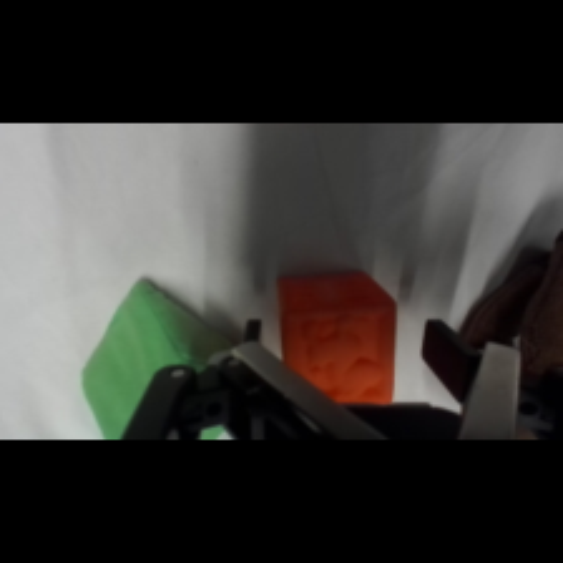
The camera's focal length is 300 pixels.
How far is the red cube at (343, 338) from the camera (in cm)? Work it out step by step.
Physical size ≈ 5.4 cm
Endpoints: (282, 338), (393, 338)
Size in pixels = 393 - 282 = 111 px
Depth = focal length * physical size / size in pixels = 300 * 5.4 / 111 = 14.6 cm
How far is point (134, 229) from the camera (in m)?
0.18
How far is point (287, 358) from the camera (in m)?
0.15
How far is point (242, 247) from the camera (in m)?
0.18
